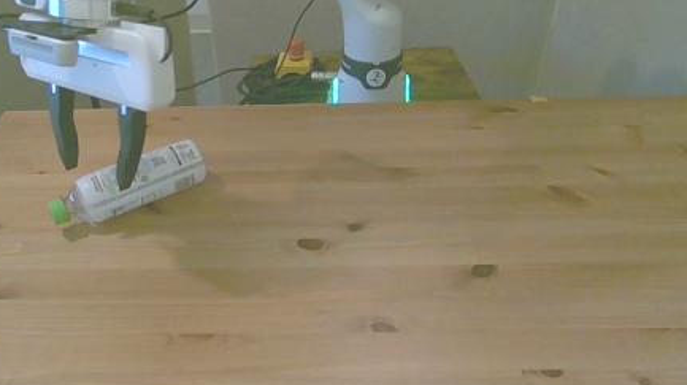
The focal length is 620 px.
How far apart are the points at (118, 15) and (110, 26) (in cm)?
1.5
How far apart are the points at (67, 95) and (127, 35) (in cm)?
14.8
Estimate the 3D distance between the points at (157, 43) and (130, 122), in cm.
10.2
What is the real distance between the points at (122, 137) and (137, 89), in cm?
7.3
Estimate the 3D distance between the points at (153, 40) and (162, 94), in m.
0.054
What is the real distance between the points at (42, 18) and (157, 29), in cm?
14.0
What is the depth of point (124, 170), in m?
0.664
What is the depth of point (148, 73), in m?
0.582
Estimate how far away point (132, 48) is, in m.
0.576
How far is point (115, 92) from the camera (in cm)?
60.5
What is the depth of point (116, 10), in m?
0.594
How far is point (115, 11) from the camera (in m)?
0.596
